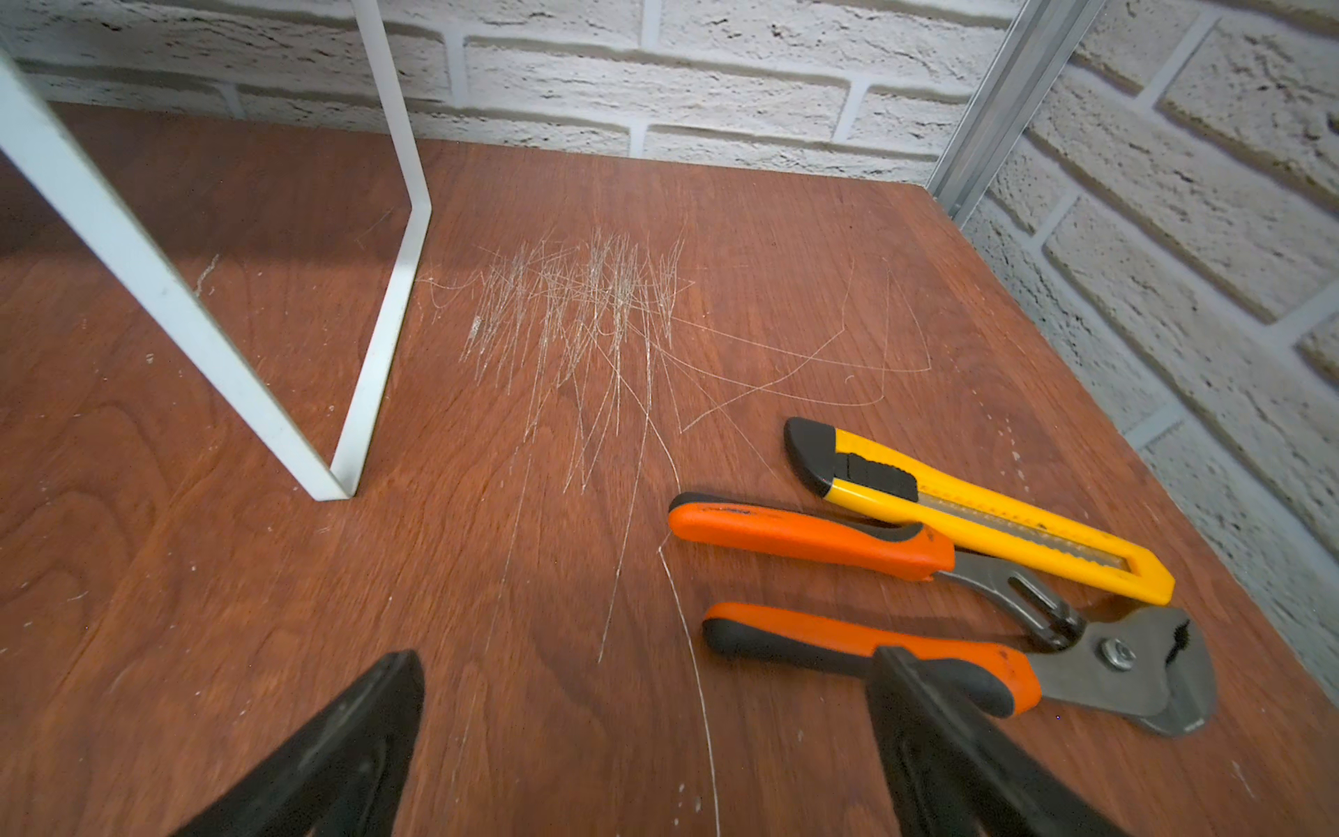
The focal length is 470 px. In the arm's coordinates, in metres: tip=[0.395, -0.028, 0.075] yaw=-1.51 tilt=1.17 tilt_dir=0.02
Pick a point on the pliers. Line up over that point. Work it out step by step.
Pliers: pixel (1132, 667)
Where the gripper would land: (627, 732)
Gap right in the image ≈ 0.177 m
Gap up in the image ≈ 0.021 m
Image right, in the arm's axes = (cos(yaw), sin(yaw)) = (cos(-1.51), sin(-1.51)) = (0.061, -0.998)
Image up, in the arm's axes = (-sin(yaw), cos(yaw)) = (0.998, 0.061)
Move = gap right × image right + gap up × image up = 0.177 × (0.061, -0.998) + 0.021 × (0.998, 0.061) = (0.032, -0.175) m
Target = tip + move = (0.395, -0.028) + (0.032, -0.175) = (0.427, -0.203) m
Distance to move = √(0.032² + (-0.175)²) = 0.178 m
Already lined up (within 0.02 m)? 0.178 ≥ 0.02, so no
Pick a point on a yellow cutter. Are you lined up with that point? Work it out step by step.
Yellow cutter: pixel (848, 469)
Where the gripper would land: (627, 732)
Gap right in the image ≈ 0.090 m
Gap up in the image ≈ 0.090 m
Image right, in the arm's axes = (cos(yaw), sin(yaw)) = (cos(-1.51), sin(-1.51)) = (0.061, -0.998)
Image up, in the arm's axes = (-sin(yaw), cos(yaw)) = (0.998, 0.061)
Move = gap right × image right + gap up × image up = 0.090 × (0.061, -0.998) + 0.090 × (0.998, 0.061) = (0.095, -0.084) m
Target = tip + move = (0.395, -0.028) + (0.095, -0.084) = (0.490, -0.112) m
Distance to move = √(0.095² + (-0.084)²) = 0.127 m
Lined up (within 0.02 m)? 0.127 ≥ 0.02, so no
